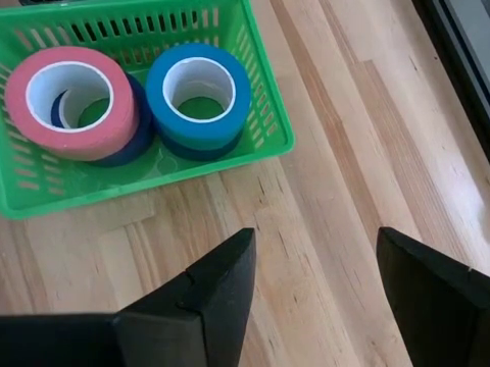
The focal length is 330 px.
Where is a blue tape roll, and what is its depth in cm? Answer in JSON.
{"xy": [196, 70], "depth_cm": 20.4}
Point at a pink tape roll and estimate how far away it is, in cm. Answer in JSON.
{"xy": [66, 67], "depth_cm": 18.1}
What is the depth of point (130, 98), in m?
0.183
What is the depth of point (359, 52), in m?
0.289
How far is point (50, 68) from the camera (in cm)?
17.7
